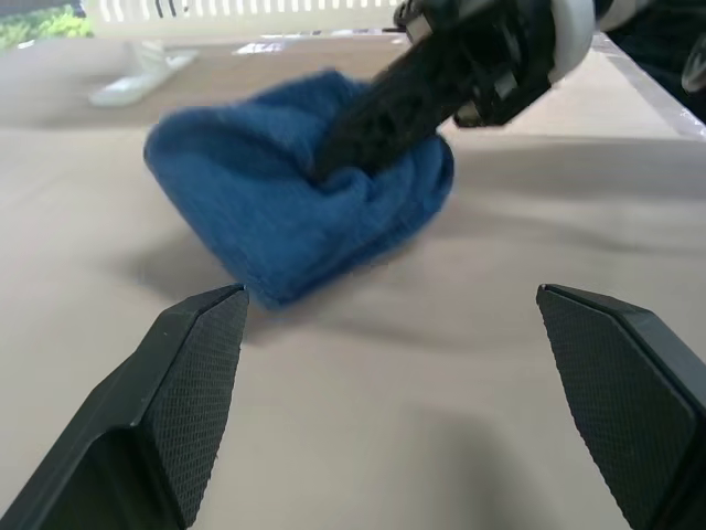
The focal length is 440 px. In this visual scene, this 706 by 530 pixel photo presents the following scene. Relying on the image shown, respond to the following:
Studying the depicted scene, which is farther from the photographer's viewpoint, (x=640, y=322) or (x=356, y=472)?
(x=356, y=472)

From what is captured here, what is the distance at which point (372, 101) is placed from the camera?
0.505 feet

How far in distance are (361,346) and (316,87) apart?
0.310ft

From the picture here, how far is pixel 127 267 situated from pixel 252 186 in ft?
0.213

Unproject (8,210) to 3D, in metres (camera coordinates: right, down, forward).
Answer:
(-0.171, -0.028, 0.213)

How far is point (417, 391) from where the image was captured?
120mm

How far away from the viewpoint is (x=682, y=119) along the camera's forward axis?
0.260 metres

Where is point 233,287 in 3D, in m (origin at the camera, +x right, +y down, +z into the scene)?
(-0.027, 0.005, 0.098)

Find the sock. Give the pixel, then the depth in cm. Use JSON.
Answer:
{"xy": [277, 188], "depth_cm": 15.2}

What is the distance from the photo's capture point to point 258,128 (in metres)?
0.146

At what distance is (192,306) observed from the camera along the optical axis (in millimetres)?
82

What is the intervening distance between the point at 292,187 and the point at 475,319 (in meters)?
0.077

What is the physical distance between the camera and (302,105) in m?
0.157

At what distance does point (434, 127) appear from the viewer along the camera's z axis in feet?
0.528

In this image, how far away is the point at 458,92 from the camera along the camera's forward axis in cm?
15.7

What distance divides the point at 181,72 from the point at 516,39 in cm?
33.3

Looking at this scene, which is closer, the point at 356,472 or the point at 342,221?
the point at 356,472

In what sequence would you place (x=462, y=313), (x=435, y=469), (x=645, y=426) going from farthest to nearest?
(x=462, y=313), (x=435, y=469), (x=645, y=426)
